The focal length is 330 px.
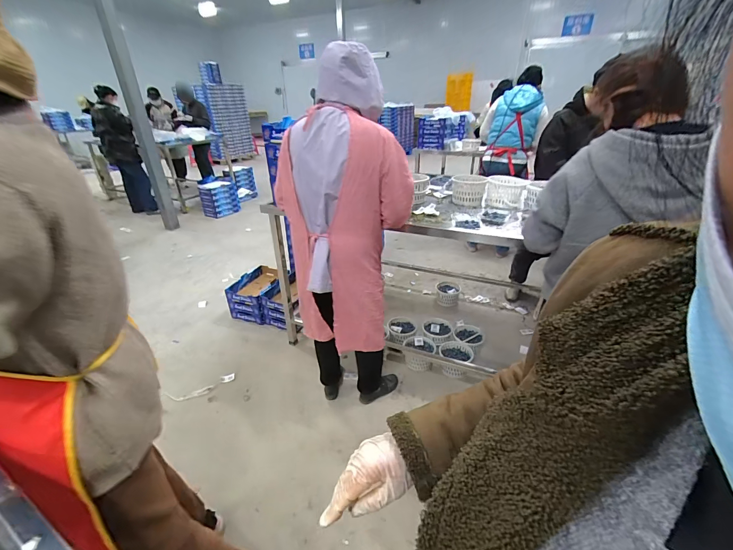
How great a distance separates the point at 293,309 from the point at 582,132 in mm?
1748

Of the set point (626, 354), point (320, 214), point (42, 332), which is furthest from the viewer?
point (320, 214)

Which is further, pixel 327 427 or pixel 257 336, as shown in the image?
pixel 257 336

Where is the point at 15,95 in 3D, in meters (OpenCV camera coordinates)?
(-0.479, -0.245, 0.449)

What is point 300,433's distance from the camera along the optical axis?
1405mm

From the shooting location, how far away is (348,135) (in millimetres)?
1014

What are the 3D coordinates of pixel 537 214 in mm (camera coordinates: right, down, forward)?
(451, -160, 865)

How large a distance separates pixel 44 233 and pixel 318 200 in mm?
740

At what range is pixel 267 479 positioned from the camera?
124.0 cm

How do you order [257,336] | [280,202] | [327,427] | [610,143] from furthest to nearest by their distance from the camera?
1. [257,336]
2. [327,427]
3. [280,202]
4. [610,143]

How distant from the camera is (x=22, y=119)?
46.3 cm

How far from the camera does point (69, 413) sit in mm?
531

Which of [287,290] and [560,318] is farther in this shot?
[287,290]

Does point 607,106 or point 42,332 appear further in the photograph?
point 607,106

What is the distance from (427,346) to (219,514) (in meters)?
1.106

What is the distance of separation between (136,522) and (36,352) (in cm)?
41.2

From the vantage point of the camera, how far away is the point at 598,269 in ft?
0.751

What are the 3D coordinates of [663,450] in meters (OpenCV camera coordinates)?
(0.141, 0.084, 0.156)

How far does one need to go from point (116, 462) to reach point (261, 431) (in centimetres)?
85.4

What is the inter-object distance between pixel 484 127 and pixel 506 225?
154.7 cm

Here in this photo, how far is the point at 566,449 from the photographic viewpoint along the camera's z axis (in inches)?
6.94

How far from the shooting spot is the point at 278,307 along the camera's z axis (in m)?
1.946

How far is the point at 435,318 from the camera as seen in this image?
1968 millimetres
